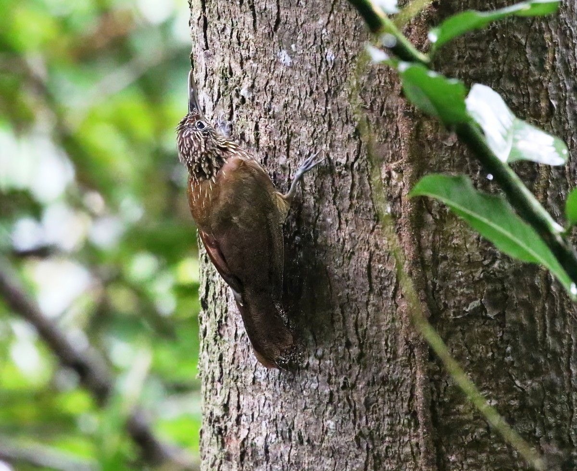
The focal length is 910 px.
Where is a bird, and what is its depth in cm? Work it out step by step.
Position in the image: (241, 228)
Edges: (190, 71), (287, 368)
Apparent size = √((287 − 190)² + (368 − 71)²) = 312 px
Actual size ≈ 24.2 cm
Distance from the camera = focal length × actual size / apparent size = 910 × 24.2 / 312 = 70.6 cm
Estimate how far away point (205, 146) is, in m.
0.786
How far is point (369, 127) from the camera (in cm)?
65.2
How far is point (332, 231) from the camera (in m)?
0.666
